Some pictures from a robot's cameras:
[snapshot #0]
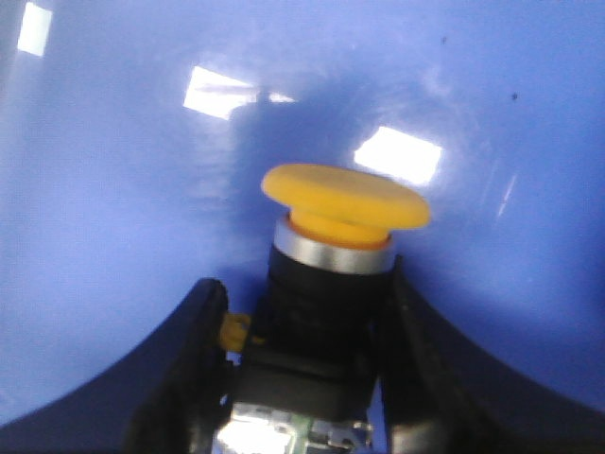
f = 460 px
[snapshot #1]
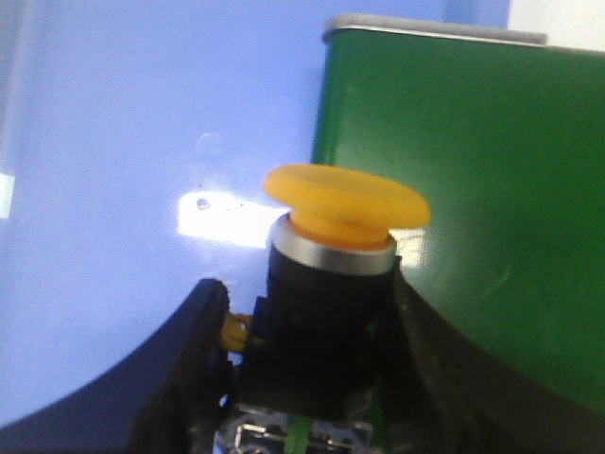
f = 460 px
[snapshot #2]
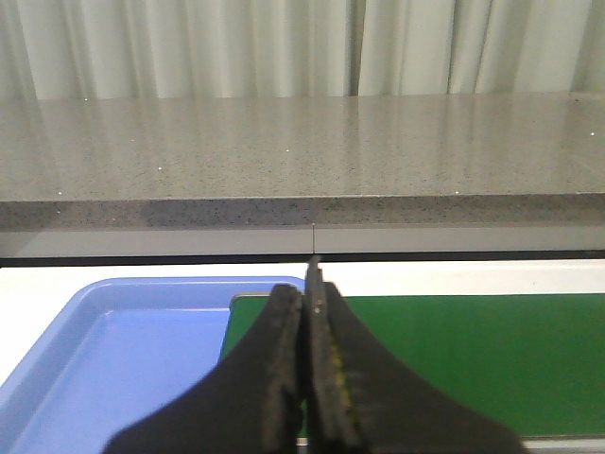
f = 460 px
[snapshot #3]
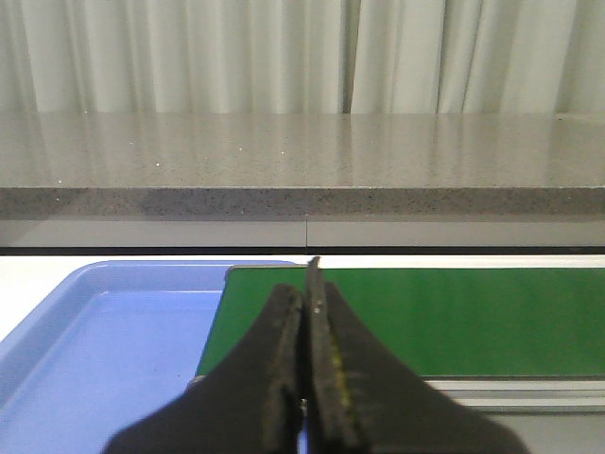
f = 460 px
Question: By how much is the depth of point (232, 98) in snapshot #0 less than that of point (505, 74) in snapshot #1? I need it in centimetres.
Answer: 4.7

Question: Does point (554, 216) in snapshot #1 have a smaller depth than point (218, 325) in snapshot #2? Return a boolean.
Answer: true

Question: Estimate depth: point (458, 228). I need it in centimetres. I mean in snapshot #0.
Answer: 12.9

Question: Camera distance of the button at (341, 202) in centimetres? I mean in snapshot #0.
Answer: 10.5

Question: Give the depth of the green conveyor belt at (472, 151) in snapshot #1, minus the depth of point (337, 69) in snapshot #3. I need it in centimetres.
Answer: -97.4

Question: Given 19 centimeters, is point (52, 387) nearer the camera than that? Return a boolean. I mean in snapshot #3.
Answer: false

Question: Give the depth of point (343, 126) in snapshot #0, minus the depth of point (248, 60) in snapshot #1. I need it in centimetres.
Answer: -11.8

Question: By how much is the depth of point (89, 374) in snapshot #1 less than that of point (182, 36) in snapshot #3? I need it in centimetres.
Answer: 89.2

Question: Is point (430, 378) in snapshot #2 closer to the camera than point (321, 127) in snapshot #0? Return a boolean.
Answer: false

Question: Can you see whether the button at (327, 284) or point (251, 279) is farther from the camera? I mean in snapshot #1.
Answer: point (251, 279)

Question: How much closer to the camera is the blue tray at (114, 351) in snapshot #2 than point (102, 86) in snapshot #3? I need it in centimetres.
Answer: 70.3

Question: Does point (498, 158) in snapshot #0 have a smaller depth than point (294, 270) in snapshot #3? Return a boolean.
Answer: true

